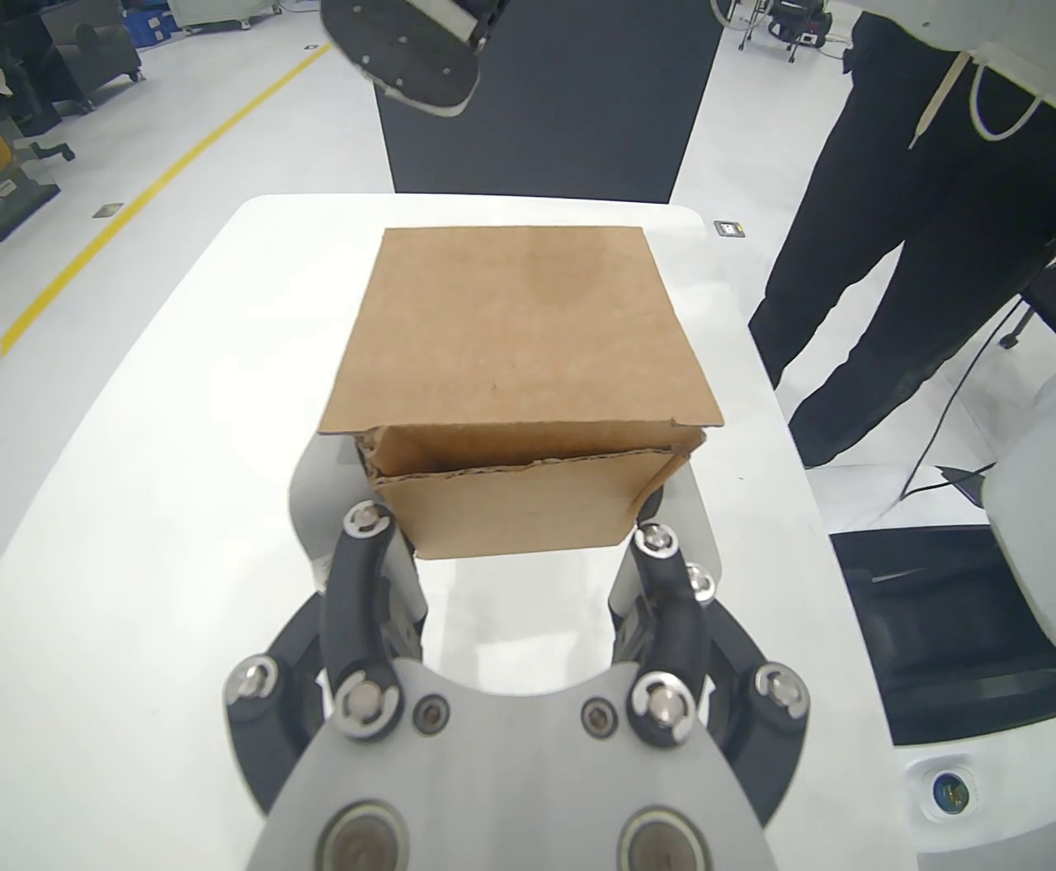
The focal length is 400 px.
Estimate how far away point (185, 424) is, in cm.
31.4
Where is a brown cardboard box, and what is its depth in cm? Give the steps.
Position in the image: (518, 388)
Opposite edges: (332, 395), (708, 387)
Size in the image = √((708 − 332)² + (395 − 387)²) = 376 px
Actual size ≈ 8.2 cm
Distance = focal length × actual size / size in the image = 400 × 8.2 / 376 = 8.7 cm
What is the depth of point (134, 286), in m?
1.431
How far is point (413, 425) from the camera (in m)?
0.080
